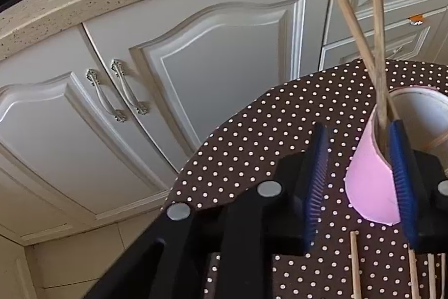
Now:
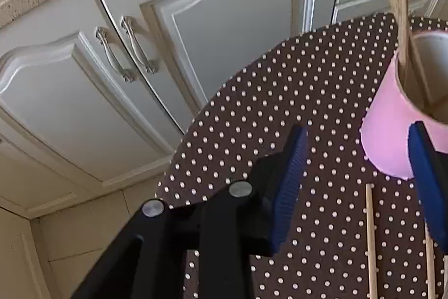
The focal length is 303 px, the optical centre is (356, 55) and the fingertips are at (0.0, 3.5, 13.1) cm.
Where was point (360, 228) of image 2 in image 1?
[346, 273]
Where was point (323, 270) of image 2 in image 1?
out of view
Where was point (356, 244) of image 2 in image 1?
[342, 288]
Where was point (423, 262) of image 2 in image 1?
out of view
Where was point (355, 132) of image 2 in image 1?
[339, 181]
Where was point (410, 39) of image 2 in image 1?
[388, 98]
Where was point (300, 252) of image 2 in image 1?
[288, 296]
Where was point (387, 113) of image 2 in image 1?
[370, 162]
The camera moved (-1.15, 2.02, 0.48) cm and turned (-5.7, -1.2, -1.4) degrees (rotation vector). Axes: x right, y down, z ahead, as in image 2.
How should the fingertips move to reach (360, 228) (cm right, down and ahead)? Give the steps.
Match in image 1: (346, 273)
Lens distortion: too large to triangulate
Depth by eye ≈ 22.2 cm
Right of the camera ≈ 0.4 cm
Down from the camera ≈ 14.4 cm
From the fingertips = (right, down, depth) − fingertips = (0.4, 14.4, 22.2) − (0.0, 3.5, 13.1) = (0.4, 10.9, 9.1) cm
Would closing now pinch that exact spot? no
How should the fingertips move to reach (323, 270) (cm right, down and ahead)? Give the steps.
Match in image 1: out of view, so can't triangulate
Depth by eye ≈ 19.5 cm
Right of the camera ≈ -2.6 cm
Down from the camera ≈ 17.1 cm
From the fingertips = (right, down, depth) − fingertips = (-2.6, 17.1, 19.5) − (0.0, 3.5, 13.1) = (-2.6, 13.6, 6.4) cm
Would closing now pinch that exact spot? no
